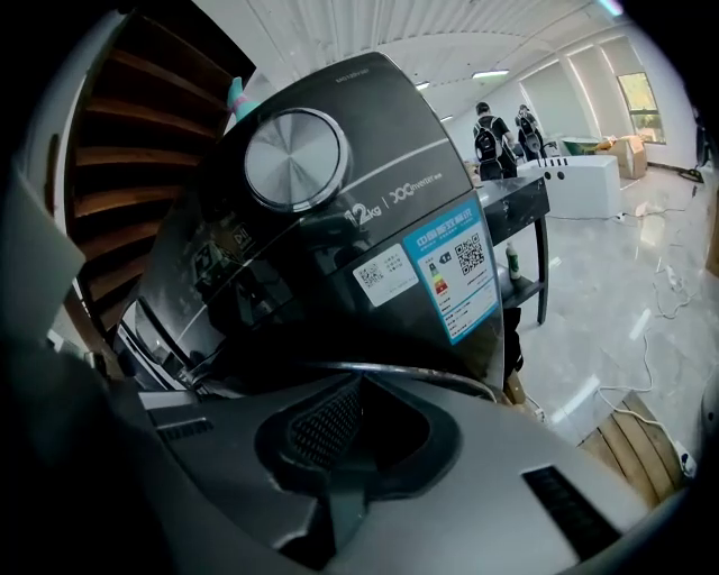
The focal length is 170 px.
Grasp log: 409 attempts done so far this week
> Which is at a greater distance from the camera, the spot at (288,192) or the stickers at pixel (455,264)?
The stickers at pixel (455,264).
> Please give distance of the stickers at pixel (455,264) from the spot at (495,203).
Approximately 555 millimeters.
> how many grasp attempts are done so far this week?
409 attempts
> What's the depth to the round metal knob at pixel (298,161)?
Approximately 76 millimeters.
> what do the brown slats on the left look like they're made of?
Wood
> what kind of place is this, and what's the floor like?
A bright indoor workspace with a shiny, pale floor and cables lying on it.
> How far does the camera sit from the spot at (469,318)?
Approximately 142 millimeters.
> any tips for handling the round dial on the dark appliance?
Grip it around the rim and turn it gently rather than pulling on it.
